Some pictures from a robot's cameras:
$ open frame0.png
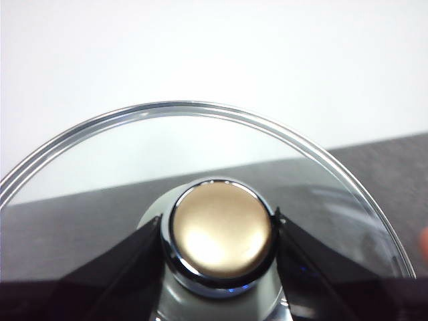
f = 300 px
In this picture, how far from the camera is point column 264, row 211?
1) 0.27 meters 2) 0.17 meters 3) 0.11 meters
3) 0.11 meters

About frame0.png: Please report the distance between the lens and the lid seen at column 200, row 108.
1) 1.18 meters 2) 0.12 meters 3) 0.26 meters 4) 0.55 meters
3) 0.26 meters

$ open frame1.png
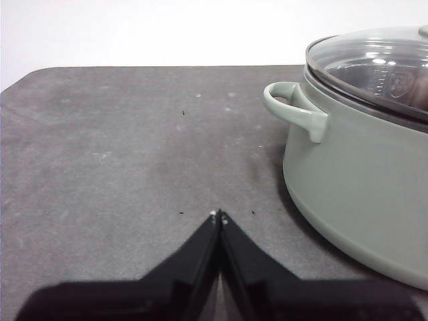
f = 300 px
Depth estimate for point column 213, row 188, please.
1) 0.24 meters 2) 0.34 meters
2) 0.34 meters

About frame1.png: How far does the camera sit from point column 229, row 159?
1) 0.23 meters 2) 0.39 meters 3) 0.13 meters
2) 0.39 meters

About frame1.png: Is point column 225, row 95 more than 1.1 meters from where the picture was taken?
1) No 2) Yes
1) No

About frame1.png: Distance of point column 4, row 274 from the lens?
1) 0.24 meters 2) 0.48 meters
1) 0.24 meters

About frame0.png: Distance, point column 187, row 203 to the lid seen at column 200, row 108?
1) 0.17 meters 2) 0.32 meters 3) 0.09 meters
1) 0.17 meters

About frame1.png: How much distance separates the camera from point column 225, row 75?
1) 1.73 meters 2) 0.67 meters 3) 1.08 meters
2) 0.67 meters

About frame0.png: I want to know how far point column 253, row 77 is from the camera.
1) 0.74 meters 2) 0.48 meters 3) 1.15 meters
1) 0.74 meters

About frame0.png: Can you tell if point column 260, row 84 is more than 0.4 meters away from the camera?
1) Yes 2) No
1) Yes

